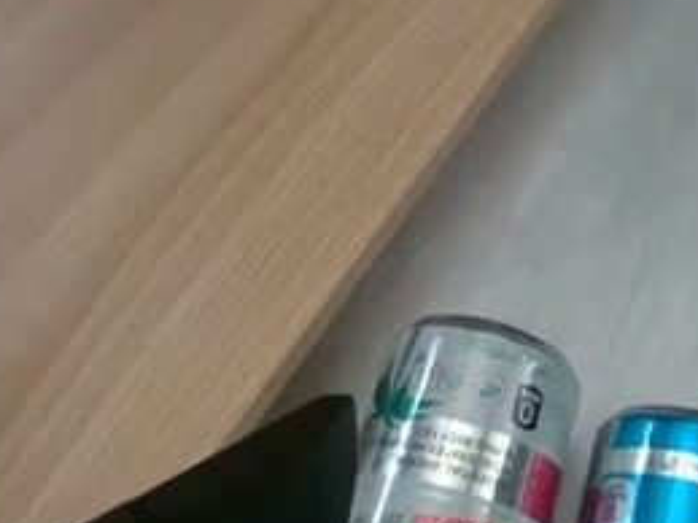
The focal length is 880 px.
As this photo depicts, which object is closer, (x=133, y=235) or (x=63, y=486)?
(x=63, y=486)

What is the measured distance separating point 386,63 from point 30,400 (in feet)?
0.47

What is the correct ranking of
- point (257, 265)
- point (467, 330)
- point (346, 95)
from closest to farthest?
point (467, 330) < point (257, 265) < point (346, 95)

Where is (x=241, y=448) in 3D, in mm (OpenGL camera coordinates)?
(-10, -19, -91)

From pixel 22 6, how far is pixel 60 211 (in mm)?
86

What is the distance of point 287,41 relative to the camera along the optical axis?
0.965ft

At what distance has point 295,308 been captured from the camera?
0.810ft

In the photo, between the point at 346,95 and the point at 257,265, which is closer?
the point at 257,265

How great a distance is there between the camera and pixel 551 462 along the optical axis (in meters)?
0.22

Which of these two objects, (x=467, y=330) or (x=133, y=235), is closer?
(x=467, y=330)

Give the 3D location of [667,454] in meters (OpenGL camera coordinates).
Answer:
(0.080, -0.049, -0.210)

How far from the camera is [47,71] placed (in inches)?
11.85

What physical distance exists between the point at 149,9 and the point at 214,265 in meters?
0.10

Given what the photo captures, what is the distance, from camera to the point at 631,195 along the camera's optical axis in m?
0.30

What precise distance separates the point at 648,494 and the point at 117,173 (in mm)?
178

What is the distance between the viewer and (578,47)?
342mm

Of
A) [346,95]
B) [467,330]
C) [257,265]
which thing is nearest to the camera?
[467,330]

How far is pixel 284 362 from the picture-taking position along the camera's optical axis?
241 millimetres

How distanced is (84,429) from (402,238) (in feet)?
0.40

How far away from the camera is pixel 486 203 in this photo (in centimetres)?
31.3

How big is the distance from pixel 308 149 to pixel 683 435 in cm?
13.8

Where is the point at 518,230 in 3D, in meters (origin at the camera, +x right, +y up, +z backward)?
(0.061, 0.011, -0.305)

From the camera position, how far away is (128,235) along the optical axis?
0.873ft
